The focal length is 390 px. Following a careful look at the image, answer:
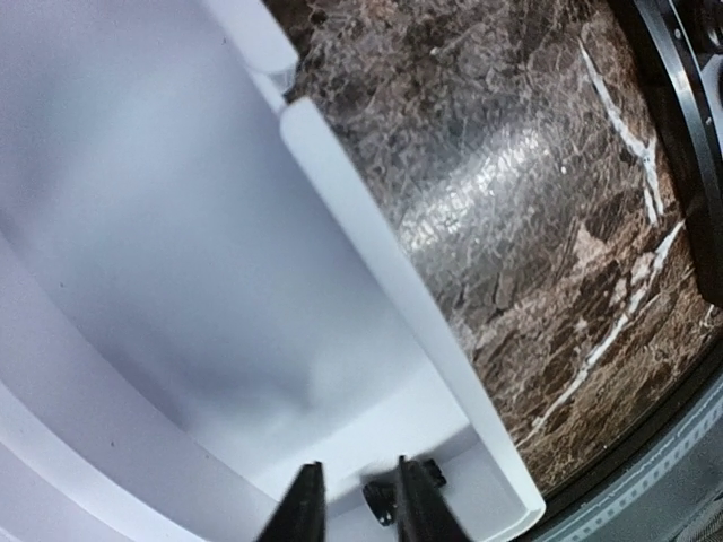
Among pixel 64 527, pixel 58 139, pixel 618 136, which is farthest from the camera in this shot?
pixel 64 527

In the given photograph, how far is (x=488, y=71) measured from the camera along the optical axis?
0.275ft

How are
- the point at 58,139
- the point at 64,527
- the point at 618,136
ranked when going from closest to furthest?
the point at 58,139 < the point at 618,136 < the point at 64,527

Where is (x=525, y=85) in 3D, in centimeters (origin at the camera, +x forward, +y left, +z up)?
(8.7, -4.6, 4.9)

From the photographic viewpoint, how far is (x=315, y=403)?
0.359 feet

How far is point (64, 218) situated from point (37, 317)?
2.7 cm

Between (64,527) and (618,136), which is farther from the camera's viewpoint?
(64,527)

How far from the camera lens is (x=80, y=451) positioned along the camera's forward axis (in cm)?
6.9

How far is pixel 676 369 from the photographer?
0.15 m

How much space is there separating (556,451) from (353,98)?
0.17 meters

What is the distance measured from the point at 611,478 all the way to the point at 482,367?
16.3cm

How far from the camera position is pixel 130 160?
75mm

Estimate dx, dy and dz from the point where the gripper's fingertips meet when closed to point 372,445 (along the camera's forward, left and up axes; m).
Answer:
(0.028, -0.004, -0.004)

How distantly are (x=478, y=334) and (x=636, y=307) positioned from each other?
0.07 m

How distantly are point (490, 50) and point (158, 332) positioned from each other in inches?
4.40

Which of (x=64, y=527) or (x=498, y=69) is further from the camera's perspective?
(x=64, y=527)

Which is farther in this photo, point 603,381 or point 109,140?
point 603,381

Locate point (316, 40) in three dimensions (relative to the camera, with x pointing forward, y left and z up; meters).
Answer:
(0.076, 0.008, 0.052)

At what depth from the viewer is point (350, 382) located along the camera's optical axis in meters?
0.11

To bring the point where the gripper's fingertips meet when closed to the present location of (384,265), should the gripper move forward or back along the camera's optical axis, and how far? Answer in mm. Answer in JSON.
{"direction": "back", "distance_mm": 39}

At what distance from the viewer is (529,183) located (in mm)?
97

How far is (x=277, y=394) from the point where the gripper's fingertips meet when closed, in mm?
33

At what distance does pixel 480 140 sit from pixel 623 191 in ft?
0.19

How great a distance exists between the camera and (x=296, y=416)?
0.362ft

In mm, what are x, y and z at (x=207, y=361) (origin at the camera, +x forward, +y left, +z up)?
(98, 39, -24)

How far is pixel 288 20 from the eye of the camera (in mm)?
73

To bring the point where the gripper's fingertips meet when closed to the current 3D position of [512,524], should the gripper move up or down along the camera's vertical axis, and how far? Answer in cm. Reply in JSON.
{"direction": "down", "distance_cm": 2.4}
